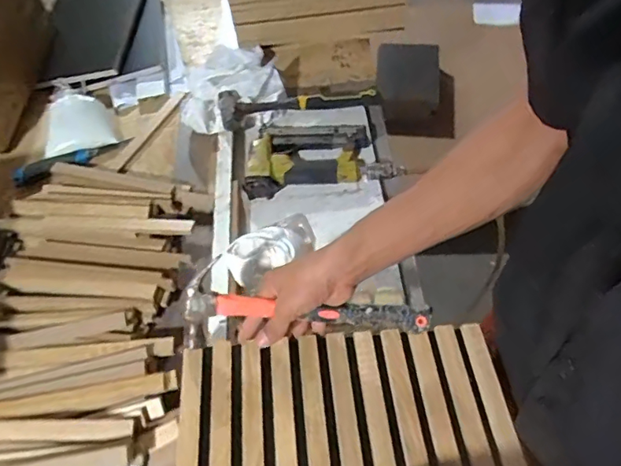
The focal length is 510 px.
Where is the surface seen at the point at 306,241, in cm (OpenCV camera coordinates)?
(-0.6, 1.2, 71.9)

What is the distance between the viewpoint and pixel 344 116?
89.9cm

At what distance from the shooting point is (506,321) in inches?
20.32

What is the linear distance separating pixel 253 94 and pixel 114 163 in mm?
273

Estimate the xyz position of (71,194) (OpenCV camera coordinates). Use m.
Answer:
(-0.380, -0.061, 0.805)

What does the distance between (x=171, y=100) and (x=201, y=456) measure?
683 mm

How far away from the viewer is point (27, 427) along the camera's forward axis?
0.565m

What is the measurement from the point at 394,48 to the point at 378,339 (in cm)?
139.6

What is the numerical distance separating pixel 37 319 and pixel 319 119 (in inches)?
20.94

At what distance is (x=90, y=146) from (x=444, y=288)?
666 mm

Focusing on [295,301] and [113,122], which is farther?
[113,122]

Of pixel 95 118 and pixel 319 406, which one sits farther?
pixel 95 118

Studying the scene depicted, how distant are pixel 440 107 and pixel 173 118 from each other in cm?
116.7

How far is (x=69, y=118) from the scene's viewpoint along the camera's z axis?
92.4cm

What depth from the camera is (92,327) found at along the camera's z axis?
65.8 cm

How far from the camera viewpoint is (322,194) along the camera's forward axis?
2.567 ft

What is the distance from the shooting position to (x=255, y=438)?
1.676 ft

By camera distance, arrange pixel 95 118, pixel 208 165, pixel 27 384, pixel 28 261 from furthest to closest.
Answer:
pixel 95 118 > pixel 208 165 > pixel 28 261 > pixel 27 384

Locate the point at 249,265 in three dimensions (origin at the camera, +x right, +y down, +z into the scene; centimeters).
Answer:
(-7.9, 4.2, 65.8)

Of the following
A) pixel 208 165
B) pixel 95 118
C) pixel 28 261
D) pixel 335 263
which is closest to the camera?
pixel 335 263

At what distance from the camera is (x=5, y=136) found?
0.918m

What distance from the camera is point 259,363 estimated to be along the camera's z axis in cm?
54.2

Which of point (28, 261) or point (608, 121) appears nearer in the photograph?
point (608, 121)
